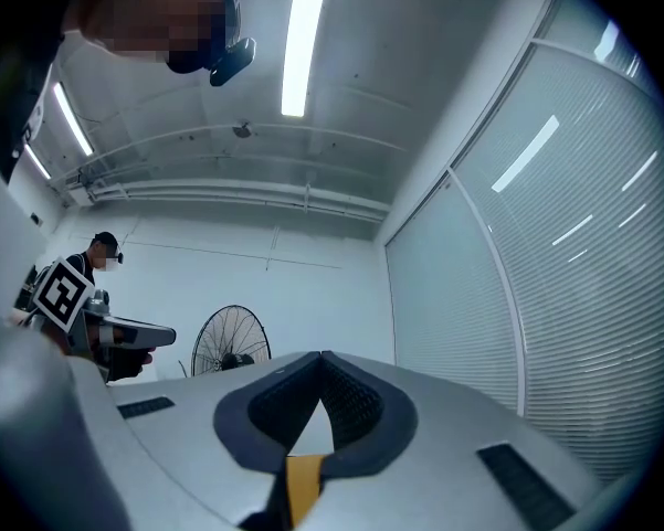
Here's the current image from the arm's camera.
i need the depth for the surface at (206, 191) 1.71 metres
i need the depth for the surface at (277, 243) 2.13 metres
i need the depth for the surface at (251, 215) 2.26 metres
i need the depth for the surface at (288, 325) 1.65 metres
i need the depth for the surface at (313, 197) 1.91 metres
